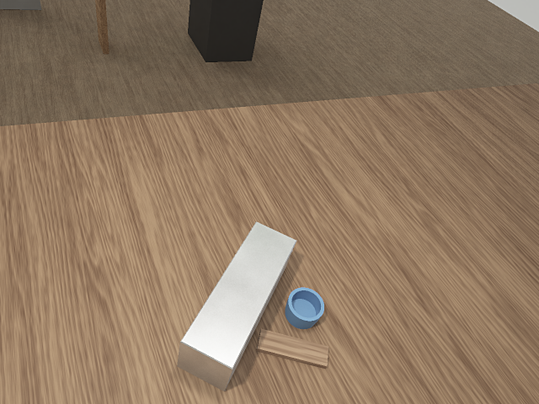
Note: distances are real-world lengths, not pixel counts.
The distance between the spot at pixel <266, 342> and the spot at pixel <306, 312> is 4.9cm.
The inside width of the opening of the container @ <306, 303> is 2.7cm.
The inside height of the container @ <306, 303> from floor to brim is 1.4cm.
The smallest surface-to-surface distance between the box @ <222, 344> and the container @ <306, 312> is 1.5cm.
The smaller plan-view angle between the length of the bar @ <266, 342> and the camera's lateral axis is 10°.
